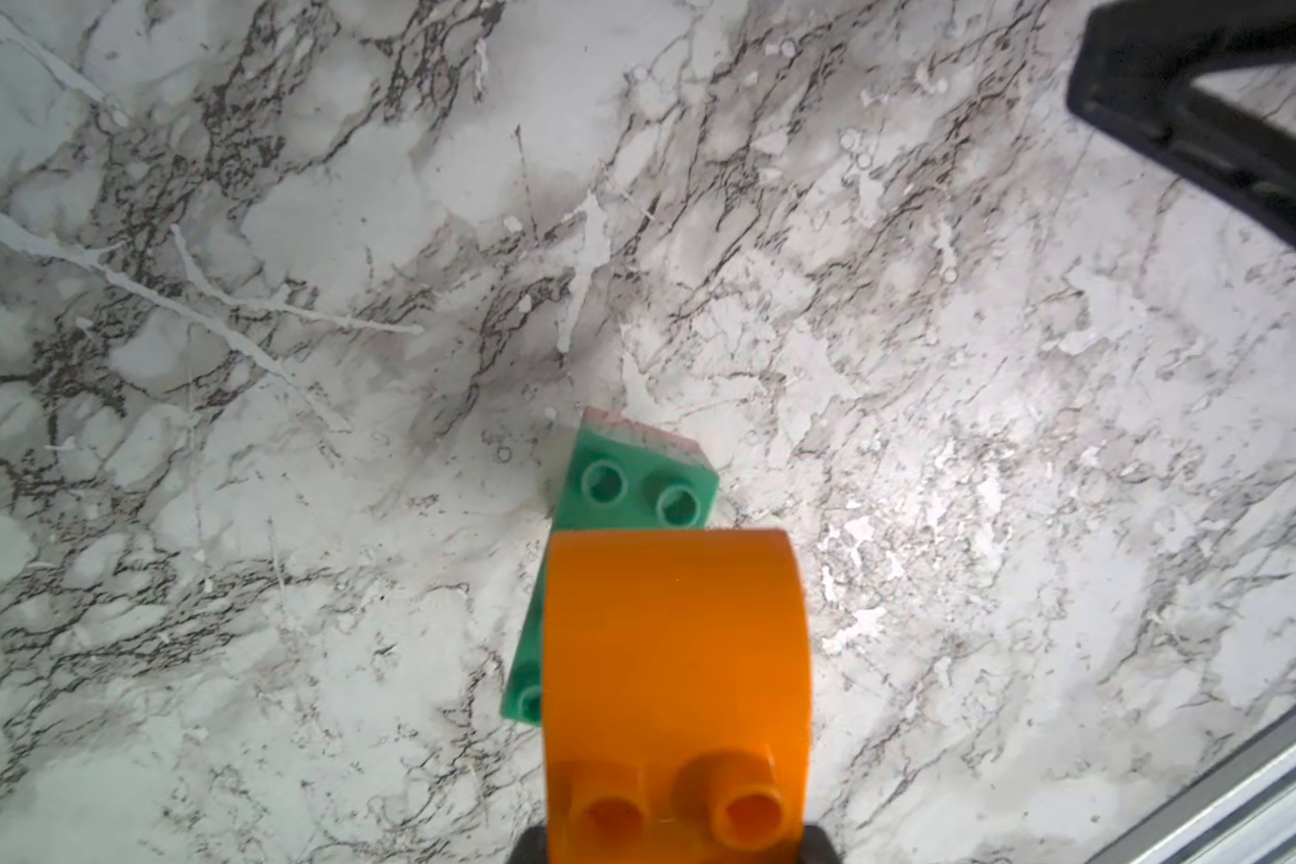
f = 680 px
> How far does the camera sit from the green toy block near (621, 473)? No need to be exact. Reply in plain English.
Around 155 mm.
